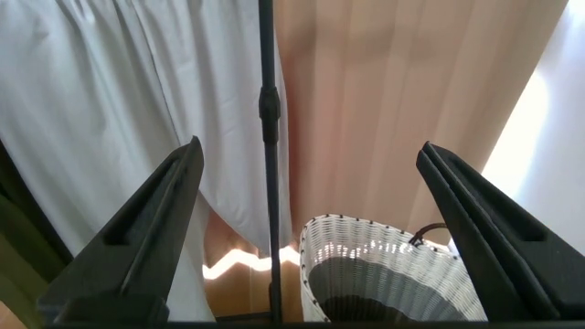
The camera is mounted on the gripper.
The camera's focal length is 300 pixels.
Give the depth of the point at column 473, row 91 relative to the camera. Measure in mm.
Its depth is about 885 mm.
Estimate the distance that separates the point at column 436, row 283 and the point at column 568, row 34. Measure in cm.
It comes to 67.4 cm.
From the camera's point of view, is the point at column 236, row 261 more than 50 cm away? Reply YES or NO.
YES
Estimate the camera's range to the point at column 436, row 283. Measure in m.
I'd estimate 0.697 m.
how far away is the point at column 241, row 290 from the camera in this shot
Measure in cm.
Depth: 101.5 cm.
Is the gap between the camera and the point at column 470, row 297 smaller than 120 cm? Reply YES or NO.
YES
